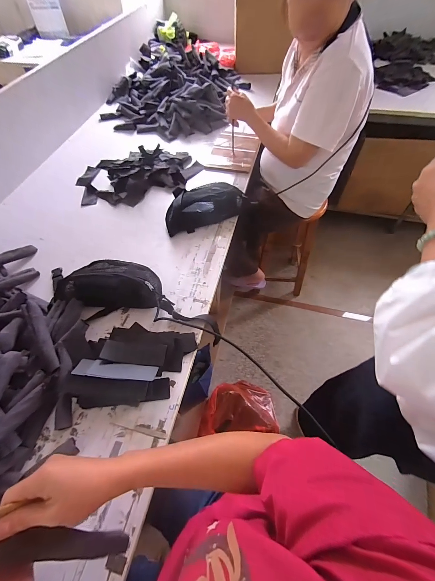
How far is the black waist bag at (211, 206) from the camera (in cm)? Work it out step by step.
Edge pixels: (165, 218), (247, 198)
Real size ≈ 27.9 cm
Size in the image = √((247 − 165)² + (218 − 198)²) = 84 px
Focal length ≈ 250 px
Depth = focal length × real size / size in the image = 250 × 27.9 / 84 = 83.0 cm
